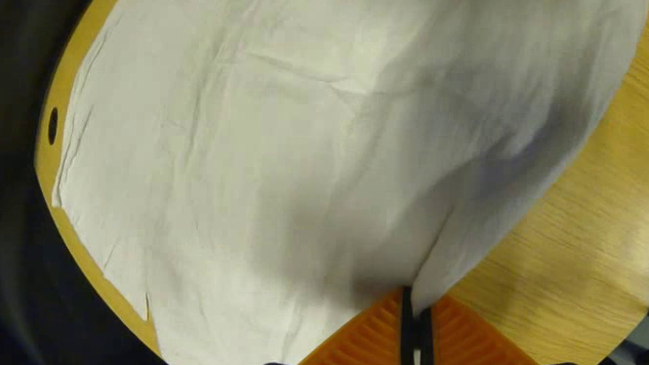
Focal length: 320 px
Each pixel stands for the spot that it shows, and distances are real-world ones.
- Judging from the image, how far is the spot at column 236, row 83 from the spot at column 394, row 20?
- 3.7 in
- Judging from the image, how far is the spot at column 487, row 264 from the spot at column 204, row 361?
- 9.8 in
- Judging from the image, how far is the spot at column 162, row 141 from the spot at column 282, row 314?
- 5.8 in
- Checking: how far is the spot at column 539, row 70 from my camera right now?
- 3.9 in
- What's the distance to the spot at column 204, row 361 from the camera position?
- 8.6 in
- Camera-to-spot at column 162, row 141 range?
- 7.8 in
- I'm trying to tell which is farther from the camera, the spot at column 394, row 20 or the spot at column 236, row 83.
- the spot at column 236, row 83
- What's the distance from my viewpoint to the spot at column 282, row 314?
- 6.8 in
